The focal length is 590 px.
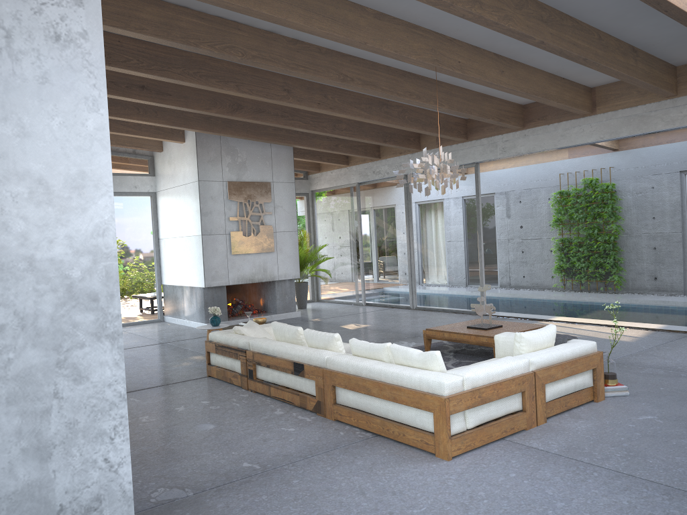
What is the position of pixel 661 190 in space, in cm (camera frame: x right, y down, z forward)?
(647, -137, 1212)

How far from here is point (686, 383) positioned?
5.47m

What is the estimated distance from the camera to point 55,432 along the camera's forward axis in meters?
1.67

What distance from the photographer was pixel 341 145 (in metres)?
11.8

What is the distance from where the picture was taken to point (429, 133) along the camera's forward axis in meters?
10.1

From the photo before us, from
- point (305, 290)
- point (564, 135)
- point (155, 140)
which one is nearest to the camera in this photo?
point (564, 135)

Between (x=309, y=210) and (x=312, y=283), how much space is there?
1797mm

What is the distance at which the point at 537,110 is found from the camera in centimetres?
941

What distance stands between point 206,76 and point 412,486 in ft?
19.1

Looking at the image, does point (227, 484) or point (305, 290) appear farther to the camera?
point (305, 290)

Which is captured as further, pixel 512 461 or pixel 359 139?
pixel 359 139

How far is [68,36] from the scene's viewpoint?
5.57 ft

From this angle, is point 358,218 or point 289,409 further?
point 358,218

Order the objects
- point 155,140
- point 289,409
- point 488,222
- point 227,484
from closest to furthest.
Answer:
1. point 227,484
2. point 289,409
3. point 155,140
4. point 488,222

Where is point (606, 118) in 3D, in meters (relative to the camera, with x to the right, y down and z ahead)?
(3.77, -1.99, 8.52)

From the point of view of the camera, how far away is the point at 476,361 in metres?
6.88

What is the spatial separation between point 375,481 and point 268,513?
2.34ft

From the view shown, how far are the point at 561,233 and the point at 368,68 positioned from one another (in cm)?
801

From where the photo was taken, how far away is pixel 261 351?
589 cm

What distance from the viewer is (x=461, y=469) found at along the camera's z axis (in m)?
3.78

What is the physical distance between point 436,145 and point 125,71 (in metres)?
5.99

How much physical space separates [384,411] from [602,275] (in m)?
10.2

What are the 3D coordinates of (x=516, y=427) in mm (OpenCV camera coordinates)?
(1271, 1247, 4362)
